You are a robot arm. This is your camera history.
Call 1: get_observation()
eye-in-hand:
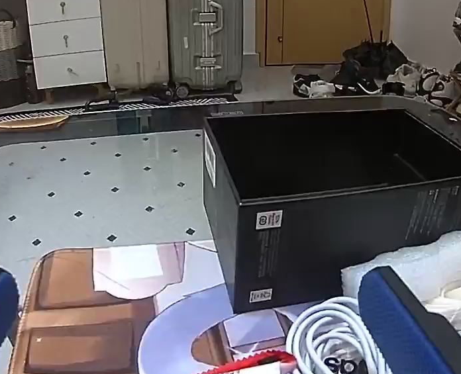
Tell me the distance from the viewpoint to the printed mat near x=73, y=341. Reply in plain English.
It's about 19.9 cm away.
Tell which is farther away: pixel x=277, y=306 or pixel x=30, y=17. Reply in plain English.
Pixel x=30, y=17 is the more distant one.
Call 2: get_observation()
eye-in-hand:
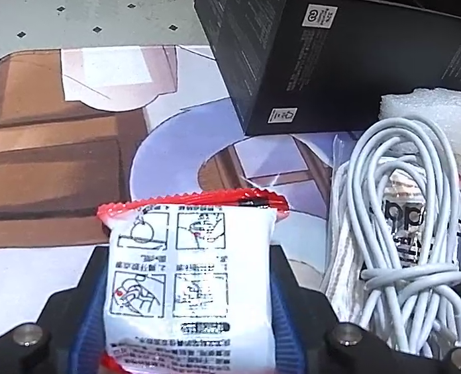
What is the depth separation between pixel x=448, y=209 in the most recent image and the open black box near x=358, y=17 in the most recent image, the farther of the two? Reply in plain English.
The gap is 2.4 cm.
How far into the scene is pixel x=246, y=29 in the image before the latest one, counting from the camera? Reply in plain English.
Estimated at 226.1 cm.
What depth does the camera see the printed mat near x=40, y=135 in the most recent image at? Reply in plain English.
Roughly 16.0 cm.
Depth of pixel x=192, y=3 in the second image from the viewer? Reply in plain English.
About 26.5 cm from the camera.
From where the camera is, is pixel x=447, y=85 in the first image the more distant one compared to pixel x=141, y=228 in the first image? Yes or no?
yes
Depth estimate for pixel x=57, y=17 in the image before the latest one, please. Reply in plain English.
I'd estimate 158.7 cm.
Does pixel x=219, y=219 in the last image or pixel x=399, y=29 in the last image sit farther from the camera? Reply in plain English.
Pixel x=399, y=29 in the last image is more distant.
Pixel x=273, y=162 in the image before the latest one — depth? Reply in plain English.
Maybe 31.1 cm.
